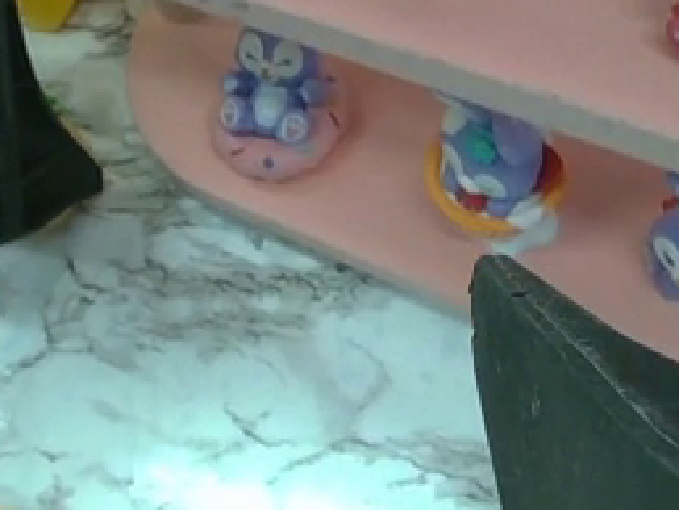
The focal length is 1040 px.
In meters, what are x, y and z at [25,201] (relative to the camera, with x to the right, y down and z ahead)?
(-0.132, -0.022, 0.425)

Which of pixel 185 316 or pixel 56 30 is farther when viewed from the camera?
pixel 56 30

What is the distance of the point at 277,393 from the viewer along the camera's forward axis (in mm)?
443

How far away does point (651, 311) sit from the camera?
400 millimetres

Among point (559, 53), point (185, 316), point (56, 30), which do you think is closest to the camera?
point (559, 53)

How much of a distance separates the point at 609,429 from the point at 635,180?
346 millimetres

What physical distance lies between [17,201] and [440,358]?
184mm

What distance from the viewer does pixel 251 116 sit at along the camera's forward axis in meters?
0.436

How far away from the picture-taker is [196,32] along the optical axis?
0.495 meters

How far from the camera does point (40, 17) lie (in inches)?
20.95

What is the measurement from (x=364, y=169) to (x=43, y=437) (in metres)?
0.182

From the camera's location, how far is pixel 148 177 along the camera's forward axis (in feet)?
1.641

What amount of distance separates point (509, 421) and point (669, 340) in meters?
0.284

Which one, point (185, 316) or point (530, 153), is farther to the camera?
point (185, 316)

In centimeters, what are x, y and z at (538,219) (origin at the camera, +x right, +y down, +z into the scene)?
(7.1, -1.3, 37.7)

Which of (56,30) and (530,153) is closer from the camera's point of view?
(530,153)

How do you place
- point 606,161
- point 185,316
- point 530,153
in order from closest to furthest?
point 530,153, point 606,161, point 185,316

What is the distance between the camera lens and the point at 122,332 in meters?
0.468

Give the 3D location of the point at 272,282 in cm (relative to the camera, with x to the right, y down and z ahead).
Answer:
(-3.0, 1.2, 46.5)

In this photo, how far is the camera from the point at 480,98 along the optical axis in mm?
271

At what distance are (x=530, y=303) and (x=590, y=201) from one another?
0.310m

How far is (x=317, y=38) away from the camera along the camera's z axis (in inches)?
11.26
